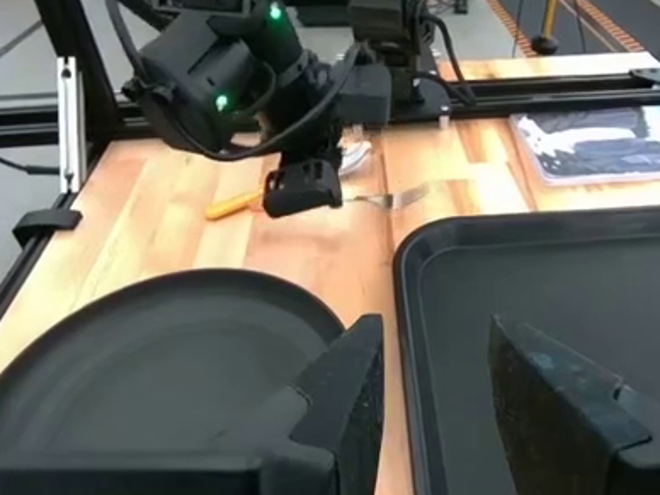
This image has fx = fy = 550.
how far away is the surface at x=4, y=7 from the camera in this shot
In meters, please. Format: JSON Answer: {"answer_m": 4.035}
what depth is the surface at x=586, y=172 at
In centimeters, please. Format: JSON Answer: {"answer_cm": 57.0}
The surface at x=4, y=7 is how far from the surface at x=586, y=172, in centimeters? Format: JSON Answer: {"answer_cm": 456.1}
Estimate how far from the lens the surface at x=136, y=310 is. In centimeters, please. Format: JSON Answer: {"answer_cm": 46.0}
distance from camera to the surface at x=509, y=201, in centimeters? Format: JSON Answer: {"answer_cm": 55.5}
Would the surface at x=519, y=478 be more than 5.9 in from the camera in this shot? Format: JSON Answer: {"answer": false}
